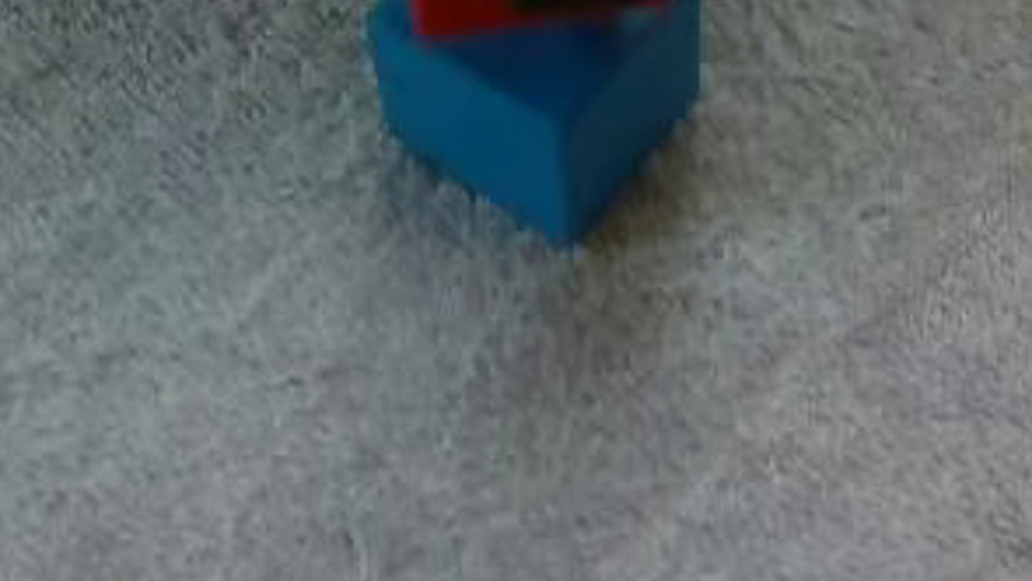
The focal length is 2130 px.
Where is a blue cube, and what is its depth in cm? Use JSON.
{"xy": [540, 120], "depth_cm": 34.4}
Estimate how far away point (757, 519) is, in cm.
34.9
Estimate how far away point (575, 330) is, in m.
0.370
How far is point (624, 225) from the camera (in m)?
0.377
